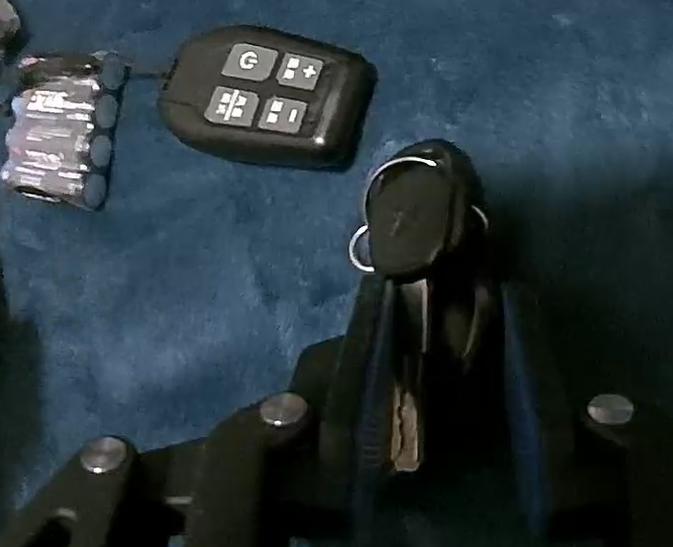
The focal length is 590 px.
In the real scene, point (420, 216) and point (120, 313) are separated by 103 millimetres, point to point.
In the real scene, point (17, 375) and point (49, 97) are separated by 99 millimetres, point to point.
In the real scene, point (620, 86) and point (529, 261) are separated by 45 millimetres, point to point.
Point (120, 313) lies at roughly 173 millimetres from the camera.
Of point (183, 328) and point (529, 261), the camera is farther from point (183, 328).
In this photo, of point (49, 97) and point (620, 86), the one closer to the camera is point (620, 86).
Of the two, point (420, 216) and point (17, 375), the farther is point (17, 375).
